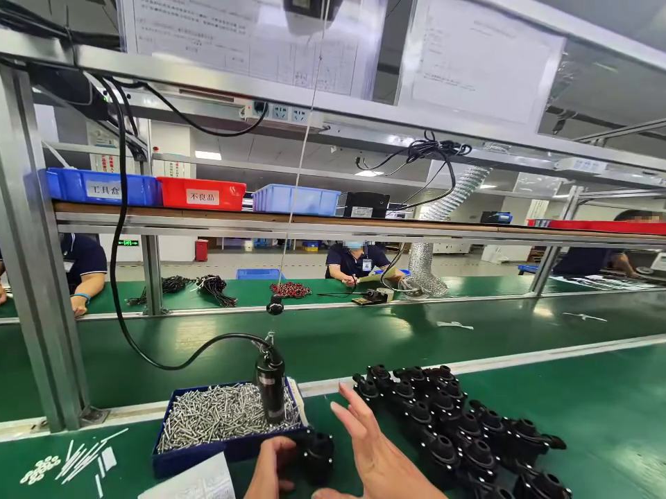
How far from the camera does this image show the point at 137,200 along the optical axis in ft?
0.927

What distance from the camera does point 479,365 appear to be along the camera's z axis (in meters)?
0.727

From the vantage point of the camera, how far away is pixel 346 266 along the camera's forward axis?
1.686 m

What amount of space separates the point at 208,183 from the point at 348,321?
33.15 inches

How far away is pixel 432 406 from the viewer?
1.512 feet

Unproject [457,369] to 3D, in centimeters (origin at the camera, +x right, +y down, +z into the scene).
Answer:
(33.4, 44.1, 68.0)

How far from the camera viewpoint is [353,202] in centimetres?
65.3

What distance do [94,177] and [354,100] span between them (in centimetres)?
41.3

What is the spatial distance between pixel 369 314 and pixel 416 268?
33.4 cm

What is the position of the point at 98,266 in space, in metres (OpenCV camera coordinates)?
(-1.186, 0.118, 0.885)

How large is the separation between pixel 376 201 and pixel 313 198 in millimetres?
325

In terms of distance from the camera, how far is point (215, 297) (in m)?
0.872

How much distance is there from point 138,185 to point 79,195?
8.2 cm

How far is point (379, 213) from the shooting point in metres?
0.687

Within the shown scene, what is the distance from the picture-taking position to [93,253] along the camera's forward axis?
0.862 metres

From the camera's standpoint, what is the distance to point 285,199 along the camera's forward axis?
36.2cm

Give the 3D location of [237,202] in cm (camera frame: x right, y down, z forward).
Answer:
(-16.0, -10.6, 34.3)

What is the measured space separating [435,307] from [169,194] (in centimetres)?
127.8
